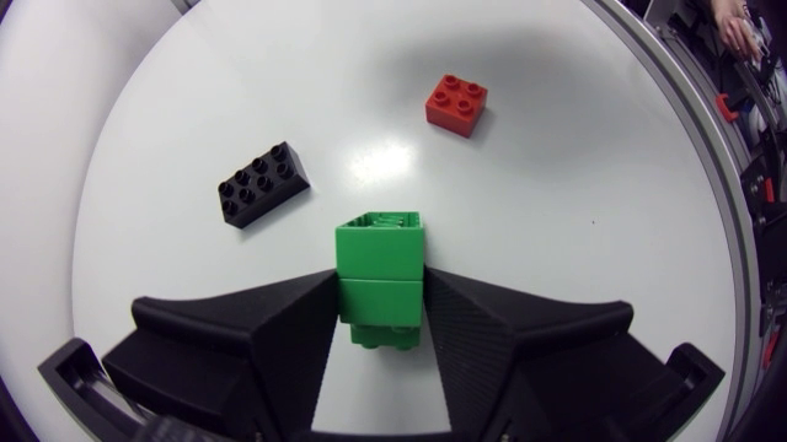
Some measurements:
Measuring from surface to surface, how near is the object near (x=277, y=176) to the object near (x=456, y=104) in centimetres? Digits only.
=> 8.4
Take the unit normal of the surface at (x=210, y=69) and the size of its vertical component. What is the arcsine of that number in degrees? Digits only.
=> 90
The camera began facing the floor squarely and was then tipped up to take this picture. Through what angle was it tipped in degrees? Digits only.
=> 18
